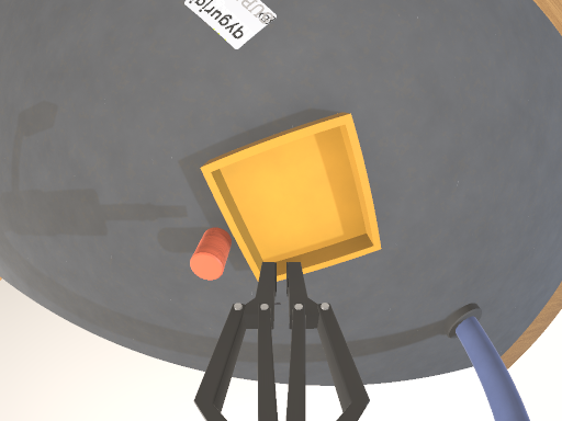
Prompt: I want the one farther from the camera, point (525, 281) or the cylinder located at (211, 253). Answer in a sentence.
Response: Checking point (525, 281) against the cylinder located at (211, 253), the farther from the camera turns out to be point (525, 281).

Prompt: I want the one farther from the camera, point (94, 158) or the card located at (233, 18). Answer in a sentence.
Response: Checking point (94, 158) against the card located at (233, 18), the farther from the camera turns out to be point (94, 158).

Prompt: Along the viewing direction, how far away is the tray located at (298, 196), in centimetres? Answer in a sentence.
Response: The distance between the lens and the tray located at (298, 196) is 26.2 centimetres.

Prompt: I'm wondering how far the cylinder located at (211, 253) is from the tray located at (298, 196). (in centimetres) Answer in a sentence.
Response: The estimated distance from the cylinder located at (211, 253) to the tray located at (298, 196) is 10.9 centimetres.

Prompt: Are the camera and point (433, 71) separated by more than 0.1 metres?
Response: yes

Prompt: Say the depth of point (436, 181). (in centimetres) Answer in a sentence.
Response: Looking through the camera, point (436, 181) is about 25.6 centimetres away.

